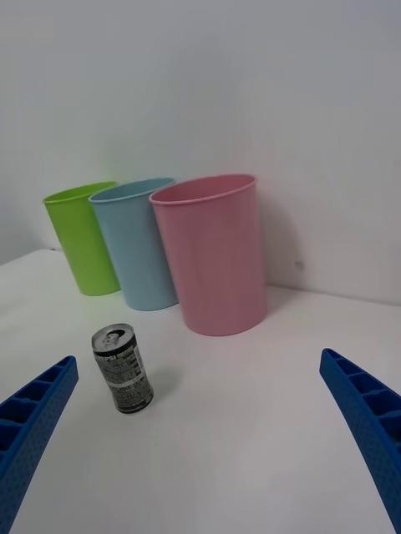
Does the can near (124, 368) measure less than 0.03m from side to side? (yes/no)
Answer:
no
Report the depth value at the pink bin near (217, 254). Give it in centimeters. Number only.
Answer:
46.2
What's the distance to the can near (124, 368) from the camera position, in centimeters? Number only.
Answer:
38.0
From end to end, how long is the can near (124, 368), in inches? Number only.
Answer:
4.4
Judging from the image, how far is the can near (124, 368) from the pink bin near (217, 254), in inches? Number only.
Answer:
7.7
